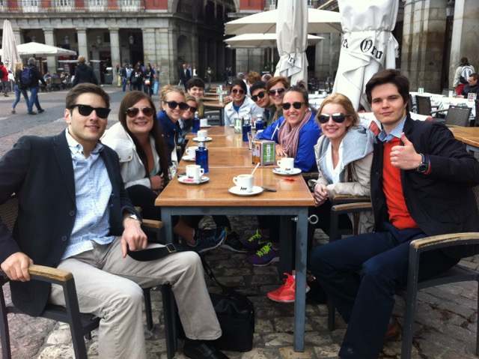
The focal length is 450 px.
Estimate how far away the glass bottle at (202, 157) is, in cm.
321.7
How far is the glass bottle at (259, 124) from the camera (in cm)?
529.7
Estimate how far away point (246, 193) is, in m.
2.63
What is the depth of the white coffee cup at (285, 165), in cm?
321.3
